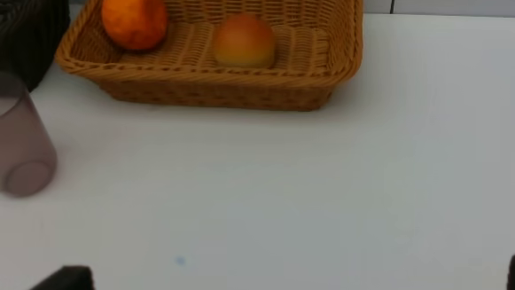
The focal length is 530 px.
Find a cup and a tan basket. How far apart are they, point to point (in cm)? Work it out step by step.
Cup: pixel (28, 157), depth ~ 45.8 cm
Tan basket: pixel (312, 10), depth ~ 61.8 cm
Gap across the image ~ 30.1 cm
Depth gap = 61.8 - 45.8 = 16.0 cm
Total distance = sqrt(gap across the image**2 + depth gap**2) = sqrt(30.1**2 + 16.0**2) = 34.1 cm
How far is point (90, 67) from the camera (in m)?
0.50
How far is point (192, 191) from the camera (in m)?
0.48
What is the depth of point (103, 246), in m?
0.44
